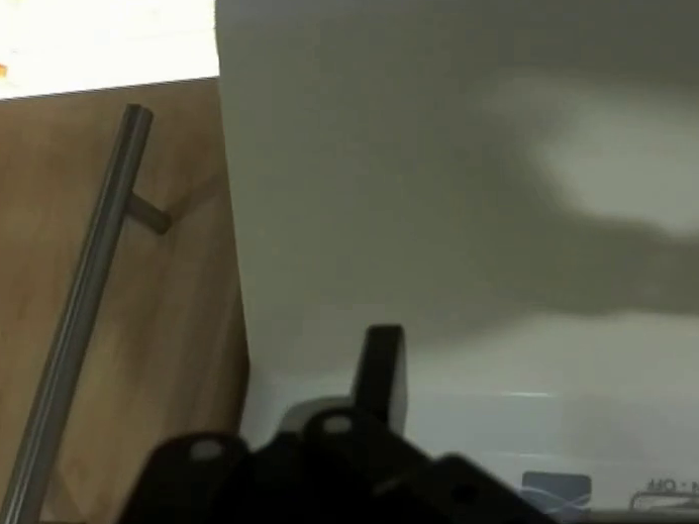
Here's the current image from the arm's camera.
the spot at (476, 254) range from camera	9 inches
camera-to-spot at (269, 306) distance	11 inches
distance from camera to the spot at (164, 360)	12 inches
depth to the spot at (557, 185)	7 inches
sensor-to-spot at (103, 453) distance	12 inches
